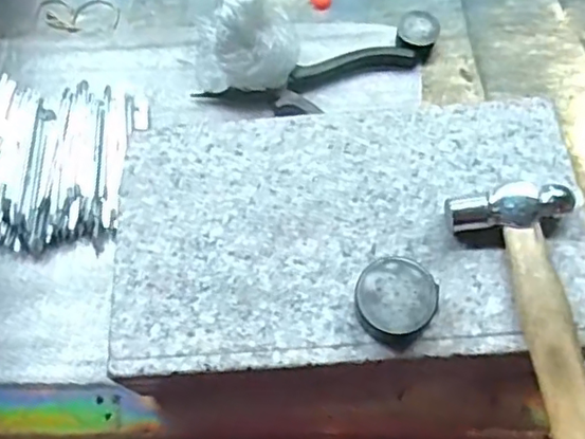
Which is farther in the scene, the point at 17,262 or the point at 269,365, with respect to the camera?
the point at 17,262

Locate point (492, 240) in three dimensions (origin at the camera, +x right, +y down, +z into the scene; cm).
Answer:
(10.2, 1.1, 32.5)

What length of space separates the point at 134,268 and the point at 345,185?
0.393ft

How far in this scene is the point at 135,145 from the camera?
1.184ft

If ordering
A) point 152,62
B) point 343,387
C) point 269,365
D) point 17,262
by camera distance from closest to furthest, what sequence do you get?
point 269,365 → point 343,387 → point 17,262 → point 152,62

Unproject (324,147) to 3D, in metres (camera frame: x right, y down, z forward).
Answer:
(0.018, -0.040, 0.354)

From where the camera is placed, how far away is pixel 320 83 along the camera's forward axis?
1.509 ft

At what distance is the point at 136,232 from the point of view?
341mm

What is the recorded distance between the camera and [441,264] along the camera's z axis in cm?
32.4

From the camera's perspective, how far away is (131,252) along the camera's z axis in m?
0.336

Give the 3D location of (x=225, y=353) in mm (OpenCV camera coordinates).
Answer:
(-33, 66, 314)

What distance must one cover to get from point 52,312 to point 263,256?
16.3cm

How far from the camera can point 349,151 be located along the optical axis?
1.154 feet

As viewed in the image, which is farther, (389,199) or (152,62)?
(152,62)

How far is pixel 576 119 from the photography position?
43.9 centimetres

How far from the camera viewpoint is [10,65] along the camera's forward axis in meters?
0.486

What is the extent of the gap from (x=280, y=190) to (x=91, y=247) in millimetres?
154

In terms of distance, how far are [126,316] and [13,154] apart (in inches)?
7.02

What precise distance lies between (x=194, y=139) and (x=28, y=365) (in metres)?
0.176

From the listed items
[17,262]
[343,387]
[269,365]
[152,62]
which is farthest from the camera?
[152,62]

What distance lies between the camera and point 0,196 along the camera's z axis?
0.422m

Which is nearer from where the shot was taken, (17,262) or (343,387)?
(343,387)

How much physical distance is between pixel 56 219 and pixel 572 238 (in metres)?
0.314
